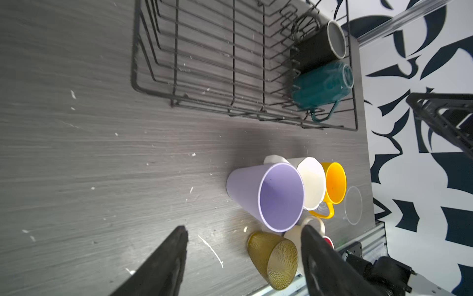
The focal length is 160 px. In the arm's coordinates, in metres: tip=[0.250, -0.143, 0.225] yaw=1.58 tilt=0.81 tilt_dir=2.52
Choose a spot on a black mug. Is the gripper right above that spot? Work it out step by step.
Black mug: pixel (321, 47)
Where the gripper would land: (175, 194)
Gap right in the image ≈ 0.260 m
Gap up in the image ≈ 0.280 m
Image right, in the arm's axes = (cos(yaw), sin(yaw)) = (cos(1.58), sin(1.58)) = (-0.009, 1.000)
Image up, in the arm's axes = (-sin(yaw), cos(yaw)) = (-1.000, -0.009)
Move = gap right × image right + gap up × image up = 0.260 × (-0.009, 1.000) + 0.280 × (-1.000, -0.009) = (-0.282, 0.257) m
Goal = tip + move = (0.250, -0.143) + (-0.282, 0.257) = (-0.032, 0.114) m
Length of the move = √((-0.282)² + 0.257²) = 0.382 m
Lined up (within 0.02 m)? 0.382 ≥ 0.02, so no
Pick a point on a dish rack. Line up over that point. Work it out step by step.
Dish rack: pixel (211, 59)
Where the gripper would land: (175, 194)
Gap right in the image ≈ 0.050 m
Gap up in the image ≈ 0.237 m
Image right, in the arm's axes = (cos(yaw), sin(yaw)) = (cos(1.58), sin(1.58)) = (-0.009, 1.000)
Image up, in the arm's axes = (-sin(yaw), cos(yaw)) = (-1.000, -0.009)
Move = gap right × image right + gap up × image up = 0.050 × (-0.009, 1.000) + 0.237 × (-1.000, -0.009) = (-0.237, 0.048) m
Goal = tip + move = (0.250, -0.143) + (-0.237, 0.048) = (0.013, -0.095) m
Length of the move = √((-0.237)² + 0.048²) = 0.242 m
Lined up before moving (within 0.02 m)? 0.242 ≥ 0.02, so no
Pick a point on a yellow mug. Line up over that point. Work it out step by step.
Yellow mug: pixel (335, 177)
Where the gripper would land: (175, 194)
Gap right in the image ≈ 0.345 m
Gap up in the image ≈ 0.022 m
Image right, in the arm's axes = (cos(yaw), sin(yaw)) = (cos(1.58), sin(1.58)) = (-0.009, 1.000)
Image up, in the arm's axes = (-sin(yaw), cos(yaw)) = (-1.000, -0.009)
Move = gap right × image right + gap up × image up = 0.345 × (-0.009, 1.000) + 0.022 × (-1.000, -0.009) = (-0.025, 0.345) m
Goal = tip + move = (0.250, -0.143) + (-0.025, 0.345) = (0.225, 0.202) m
Length of the move = √((-0.025)² + 0.345²) = 0.346 m
Lined up before moving (within 0.02 m)? 0.346 ≥ 0.02, so no
